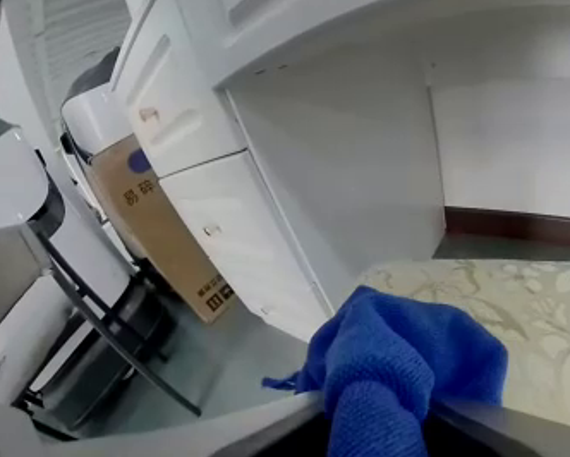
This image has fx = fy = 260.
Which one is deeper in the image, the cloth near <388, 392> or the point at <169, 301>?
the point at <169, 301>
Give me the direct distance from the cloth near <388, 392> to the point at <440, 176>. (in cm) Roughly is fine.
82 centimetres
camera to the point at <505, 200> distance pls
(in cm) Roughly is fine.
58 centimetres
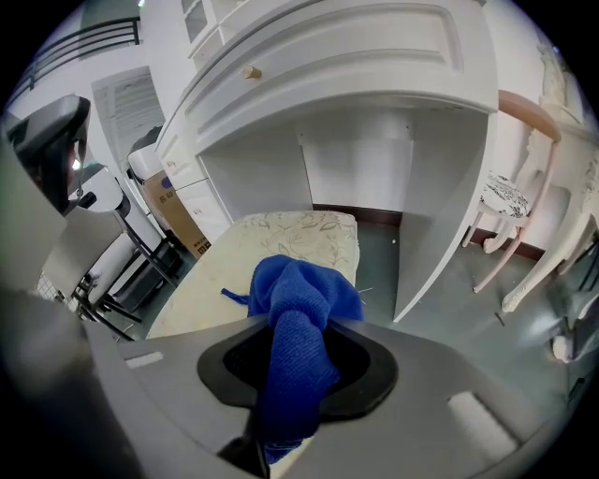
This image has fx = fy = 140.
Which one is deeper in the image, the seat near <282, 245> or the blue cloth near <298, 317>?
the seat
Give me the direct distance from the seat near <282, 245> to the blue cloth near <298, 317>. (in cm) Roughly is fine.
12 centimetres
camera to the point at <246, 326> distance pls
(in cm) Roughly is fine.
7 centimetres
